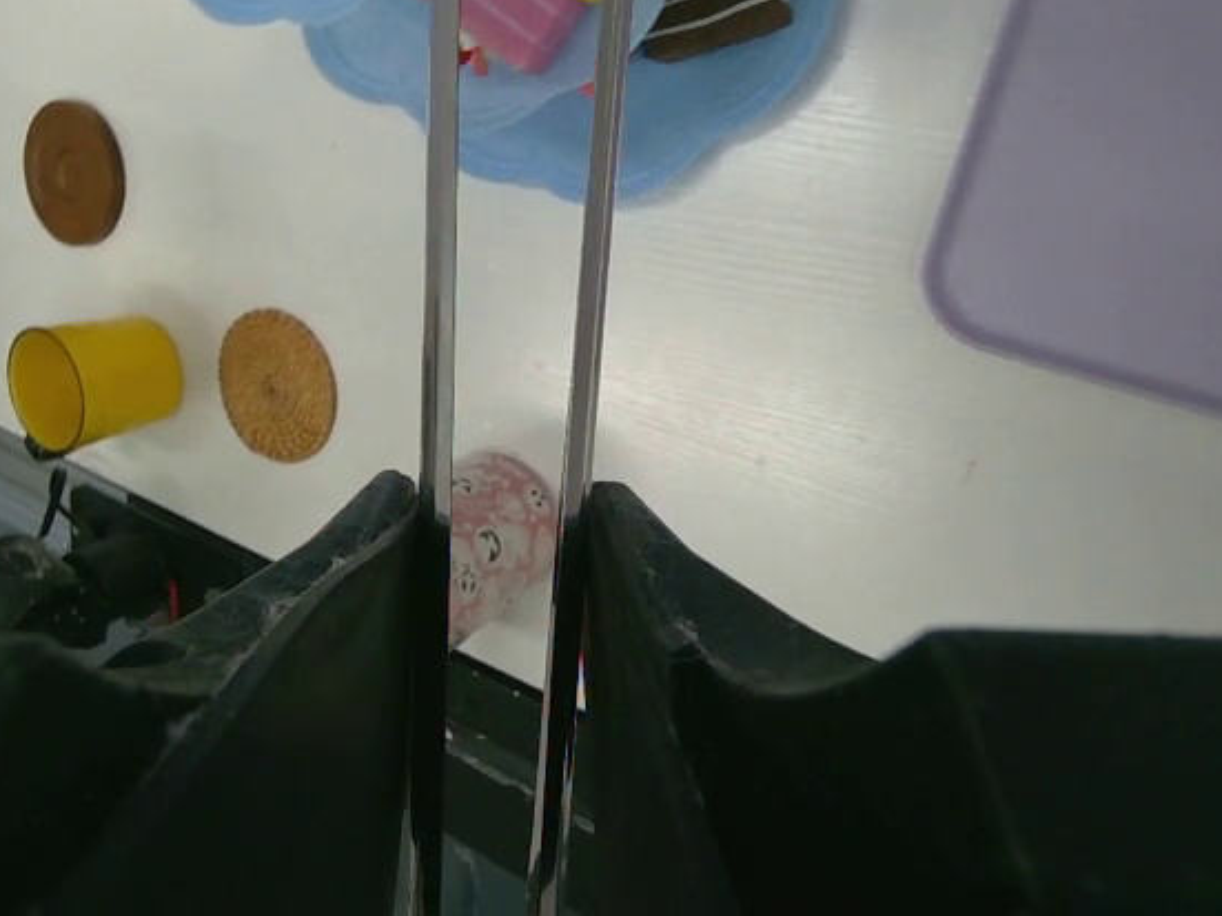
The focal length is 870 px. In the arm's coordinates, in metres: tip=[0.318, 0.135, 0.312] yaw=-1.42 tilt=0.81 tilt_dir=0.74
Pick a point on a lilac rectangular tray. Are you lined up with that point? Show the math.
Lilac rectangular tray: pixel (1083, 245)
Spot straight below the gripper: (836, 296)
Gap right in the image: about 0.095 m
Gap up in the image: about 0.029 m
Image right, in the arm's axes = (cos(yaw), sin(yaw)) = (cos(-1.42), sin(-1.42)) = (0.150, -0.989)
Image up, in the arm's axes = (-sin(yaw), cos(yaw)) = (0.989, 0.150)
Move = gap right * image right + gap up * image up = 0.095 * (0.150, -0.989) + 0.029 * (0.989, 0.150) = (0.043, -0.090) m
New position = tip + move = (0.318, 0.135) + (0.043, -0.090) = (0.361, 0.045) m
Length of the move = sqrt(0.043^2 + (-0.090)^2) = 0.100 m
Lined up (within 0.02 m)? 0.100 >= 0.02, so no
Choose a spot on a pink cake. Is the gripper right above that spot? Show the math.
Pink cake: pixel (520, 16)
Spot straight below the gripper: (836, 296)
Gap right in the image: about -0.094 m
Gap up in the image: about 0.109 m
Image right, in the arm's axes = (cos(yaw), sin(yaw)) = (cos(-1.42), sin(-1.42)) = (0.150, -0.989)
Image up, in the arm's axes = (-sin(yaw), cos(yaw)) = (0.989, 0.150)
Move = gap right * image right + gap up * image up = -0.094 * (0.150, -0.989) + 0.109 * (0.989, 0.150) = (0.094, 0.109) m
New position = tip + move = (0.318, 0.135) + (0.094, 0.109) = (0.412, 0.244) m
Length of the move = sqrt(0.094^2 + 0.109^2) = 0.144 m
Lined up (within 0.02 m)? 0.144 >= 0.02, so no
